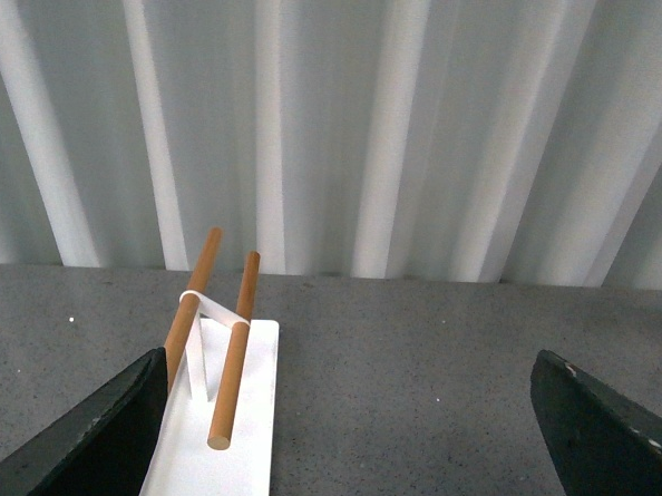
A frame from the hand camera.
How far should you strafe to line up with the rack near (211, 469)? 0.092 m left
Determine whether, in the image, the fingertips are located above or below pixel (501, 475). above
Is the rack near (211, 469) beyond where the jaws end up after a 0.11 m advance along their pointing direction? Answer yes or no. yes
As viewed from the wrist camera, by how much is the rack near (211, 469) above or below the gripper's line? 0.276 m down
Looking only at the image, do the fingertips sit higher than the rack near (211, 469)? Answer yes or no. yes
